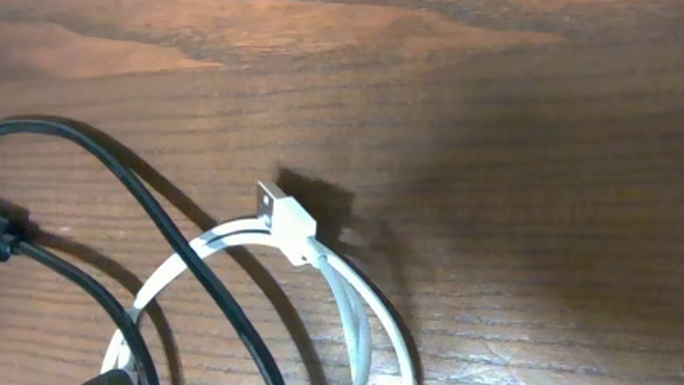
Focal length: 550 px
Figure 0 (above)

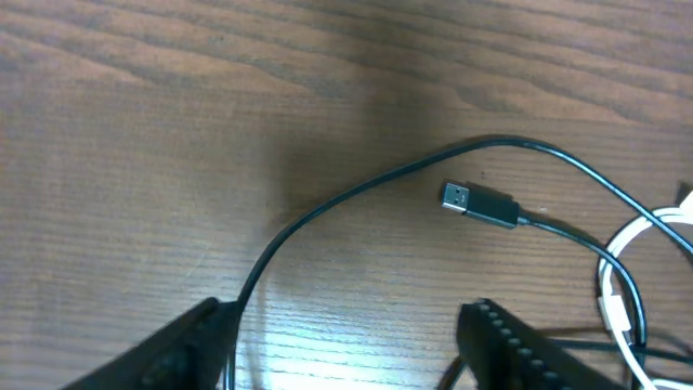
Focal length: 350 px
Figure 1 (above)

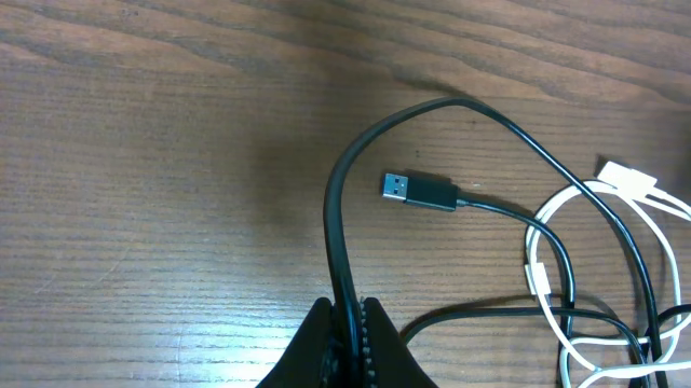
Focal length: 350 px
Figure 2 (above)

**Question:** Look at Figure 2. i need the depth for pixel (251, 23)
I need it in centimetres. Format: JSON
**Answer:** {"answer_cm": 17.8}

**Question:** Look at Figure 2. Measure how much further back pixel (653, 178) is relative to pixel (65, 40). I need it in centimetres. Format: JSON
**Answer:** {"answer_cm": 5.0}

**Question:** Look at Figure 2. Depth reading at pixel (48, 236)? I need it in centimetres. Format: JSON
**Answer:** {"answer_cm": 15.6}

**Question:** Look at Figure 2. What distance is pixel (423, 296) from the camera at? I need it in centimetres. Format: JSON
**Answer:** {"answer_cm": 18.6}

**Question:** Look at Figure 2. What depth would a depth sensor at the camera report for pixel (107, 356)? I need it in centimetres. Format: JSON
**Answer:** {"answer_cm": 15.8}

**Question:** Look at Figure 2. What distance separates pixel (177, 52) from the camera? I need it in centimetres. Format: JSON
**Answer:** {"answer_cm": 17.1}

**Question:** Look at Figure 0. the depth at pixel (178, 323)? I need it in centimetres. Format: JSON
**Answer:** {"answer_cm": 17.7}

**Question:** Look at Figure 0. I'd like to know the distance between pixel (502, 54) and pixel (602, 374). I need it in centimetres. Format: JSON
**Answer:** {"answer_cm": 8.6}

